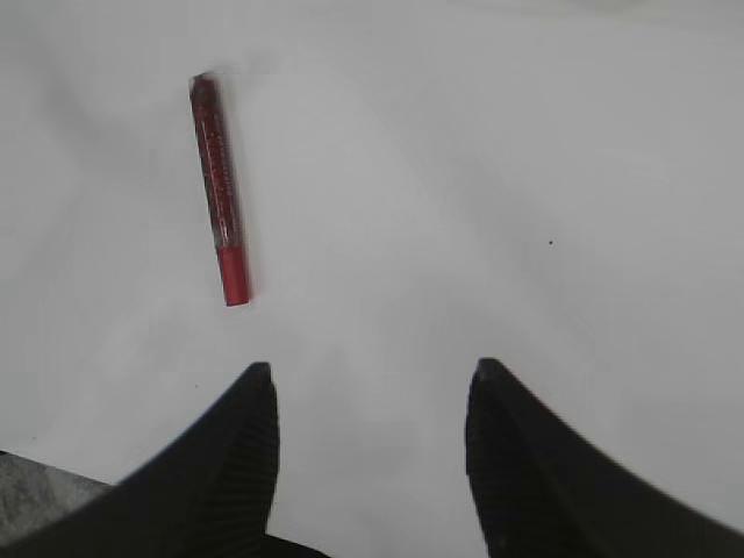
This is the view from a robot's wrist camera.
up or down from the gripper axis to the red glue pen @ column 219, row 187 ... down
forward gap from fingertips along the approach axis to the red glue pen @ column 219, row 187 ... 20 centimeters
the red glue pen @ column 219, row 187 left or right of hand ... left
